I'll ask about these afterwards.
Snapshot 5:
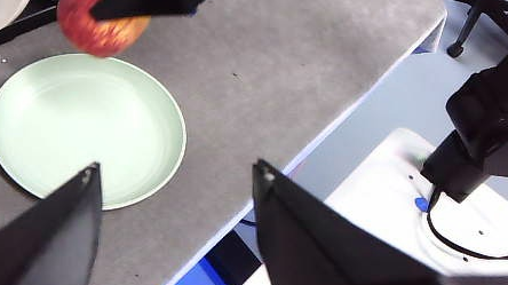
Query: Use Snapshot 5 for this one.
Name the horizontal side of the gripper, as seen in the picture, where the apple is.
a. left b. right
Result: a
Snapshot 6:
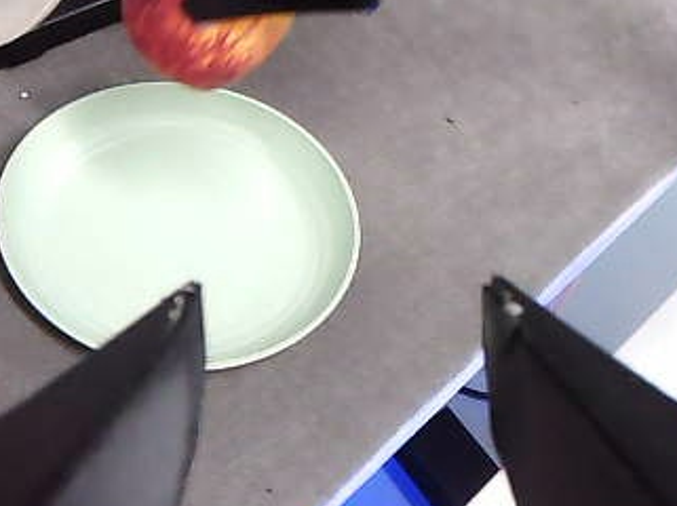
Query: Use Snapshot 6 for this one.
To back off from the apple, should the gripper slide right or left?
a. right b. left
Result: a
